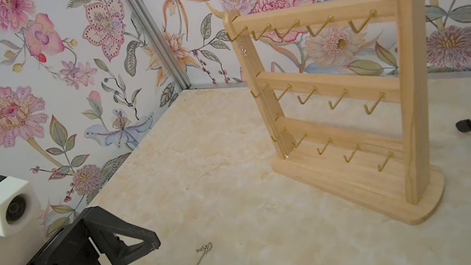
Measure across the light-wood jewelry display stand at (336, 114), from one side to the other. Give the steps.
Real size ≈ 22.6 cm
Edge pixels: (267, 129), (427, 95)
Size in pixels = √((427 - 267)² + (129 - 95)²) = 164 px
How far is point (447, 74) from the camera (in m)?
0.509
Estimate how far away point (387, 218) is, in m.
0.387
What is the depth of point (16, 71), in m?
0.703
